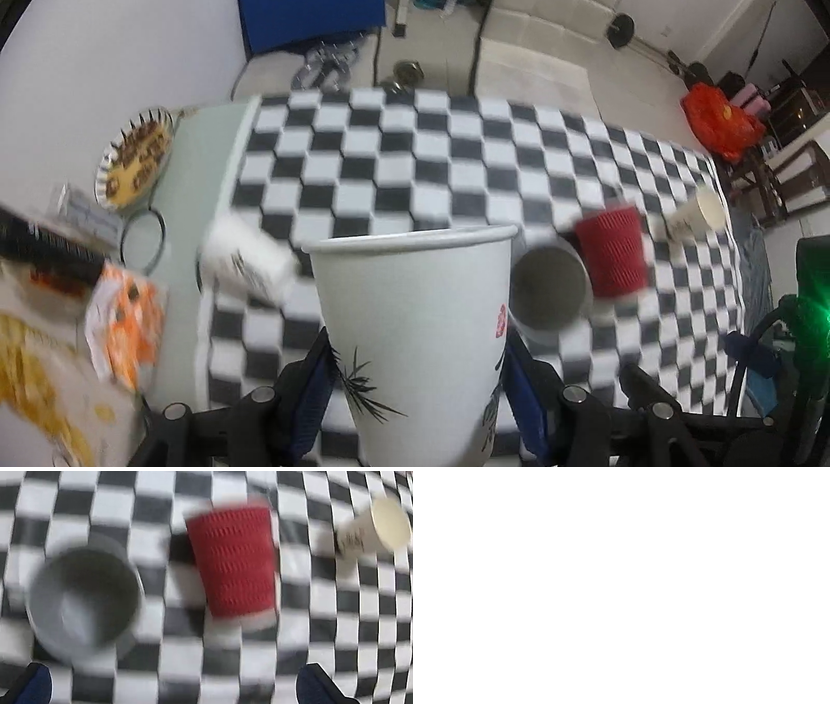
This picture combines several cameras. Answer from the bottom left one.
### How far away does the red ribbed cup @ (x=236, y=561) sit from the point where this was shot?
1: 11.6 cm
2: 25.2 cm
2

### From the image, estimate how long the red ribbed cup @ (x=236, y=561) really is.
1: 20.9 cm
2: 10.8 cm
2

### How far away from the viewer does the white paper cup @ (x=371, y=534) sit?
1: 27.9 cm
2: 13.5 cm
1

### Find the true width of the red ribbed cup @ (x=236, y=561).
1: 7.6 cm
2: 15.3 cm
3: 30.5 cm
1

